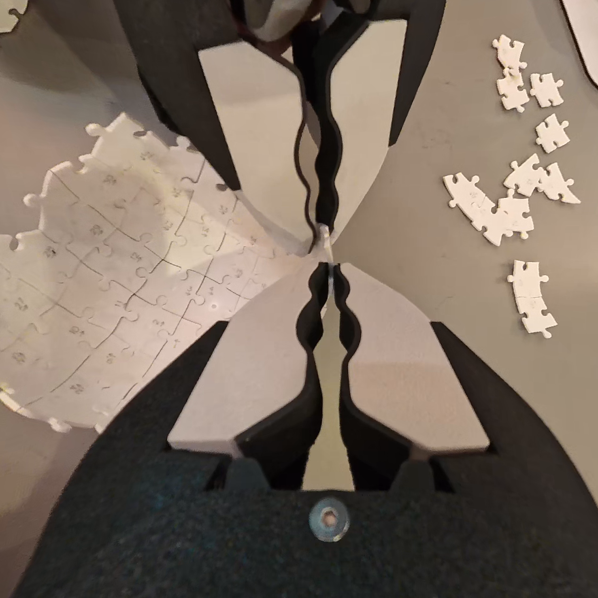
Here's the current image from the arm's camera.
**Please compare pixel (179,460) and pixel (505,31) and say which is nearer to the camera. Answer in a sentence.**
Pixel (179,460) is in front.

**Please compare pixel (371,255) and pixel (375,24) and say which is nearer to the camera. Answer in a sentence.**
Pixel (375,24) is in front.

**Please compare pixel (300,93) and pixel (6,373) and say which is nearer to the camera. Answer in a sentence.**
Pixel (300,93) is in front.

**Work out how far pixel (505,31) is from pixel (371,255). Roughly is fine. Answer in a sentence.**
They're about 10 inches apart.

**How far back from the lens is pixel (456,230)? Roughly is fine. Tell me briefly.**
Maybe 9 inches.

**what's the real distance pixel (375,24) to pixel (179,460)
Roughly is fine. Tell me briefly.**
About 5 inches, straight-line.

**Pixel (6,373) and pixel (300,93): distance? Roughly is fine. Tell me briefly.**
5 inches

